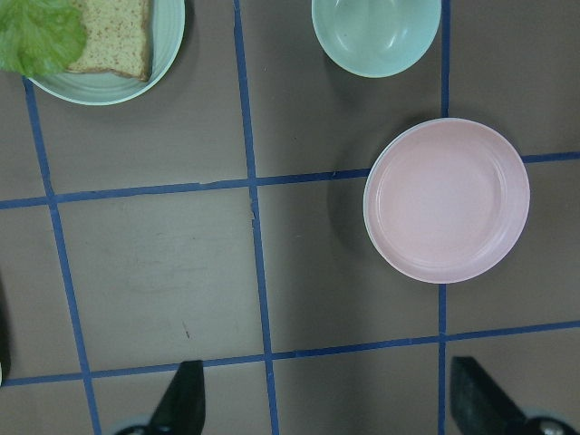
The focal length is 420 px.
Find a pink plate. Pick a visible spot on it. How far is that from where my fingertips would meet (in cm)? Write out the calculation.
Where the fingertips would meet: pixel (325, 369), depth ~ 16.0 cm
Pink plate: pixel (446, 201), depth ~ 53.1 cm
Forward = object depth - fingertip depth = 53.1 - 16.0 = 37.1 cm
Right of the fingertips ~ 18.2 cm
Down from the fingertips ~ -8.0 cm
Distance = sqrt(forward**2 + right**2 + down**2) = sqrt(37.1**2 + 18.2**2 + (-8.0)**2) = 42.1 cm
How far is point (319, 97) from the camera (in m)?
0.500
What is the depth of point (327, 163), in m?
0.518
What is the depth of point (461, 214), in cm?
53.5
